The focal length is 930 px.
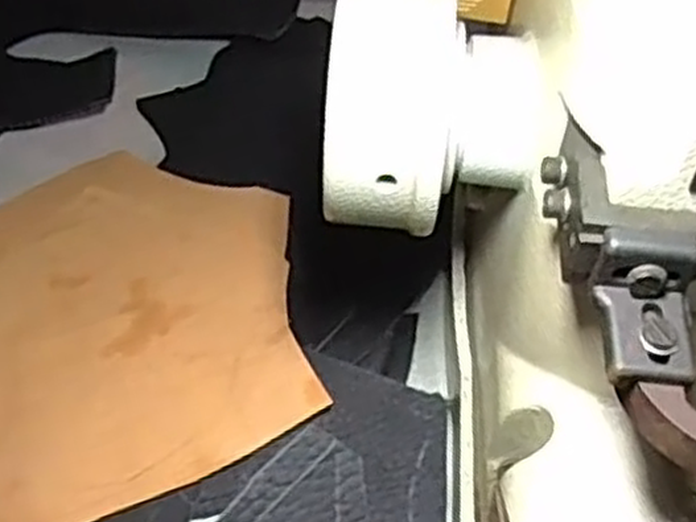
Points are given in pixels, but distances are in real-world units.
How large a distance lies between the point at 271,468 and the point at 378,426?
0.493ft

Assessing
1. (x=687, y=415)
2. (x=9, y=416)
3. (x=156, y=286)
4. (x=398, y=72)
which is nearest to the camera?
(x=687, y=415)

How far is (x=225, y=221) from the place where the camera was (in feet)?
1.583

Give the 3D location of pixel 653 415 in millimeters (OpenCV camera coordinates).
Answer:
(76, 38, 229)

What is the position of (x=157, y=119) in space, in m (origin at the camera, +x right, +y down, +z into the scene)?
(-0.113, -0.084, 0.559)

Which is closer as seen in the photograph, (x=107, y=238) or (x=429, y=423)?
(x=429, y=423)

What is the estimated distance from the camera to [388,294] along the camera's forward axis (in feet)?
1.503

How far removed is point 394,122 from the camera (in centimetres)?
27.6

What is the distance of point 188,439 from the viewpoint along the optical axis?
1.349 feet

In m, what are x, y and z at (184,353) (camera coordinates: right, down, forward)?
(-0.076, 0.043, 0.437)

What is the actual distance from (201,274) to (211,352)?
0.046m

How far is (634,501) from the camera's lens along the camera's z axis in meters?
0.293

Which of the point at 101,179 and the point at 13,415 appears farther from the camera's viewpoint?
the point at 101,179

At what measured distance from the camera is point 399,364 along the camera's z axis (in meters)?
0.445

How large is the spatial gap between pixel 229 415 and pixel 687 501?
8.08 inches

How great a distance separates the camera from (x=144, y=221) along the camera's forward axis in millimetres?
483

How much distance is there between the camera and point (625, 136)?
0.242 meters

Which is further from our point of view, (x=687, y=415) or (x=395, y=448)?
(x=395, y=448)

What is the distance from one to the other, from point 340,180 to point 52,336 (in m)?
0.214

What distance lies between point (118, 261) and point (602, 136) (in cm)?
28.6

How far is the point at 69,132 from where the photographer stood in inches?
21.08

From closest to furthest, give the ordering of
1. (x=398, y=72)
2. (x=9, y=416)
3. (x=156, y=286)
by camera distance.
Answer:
(x=398, y=72) < (x=9, y=416) < (x=156, y=286)

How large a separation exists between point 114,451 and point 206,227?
127 mm
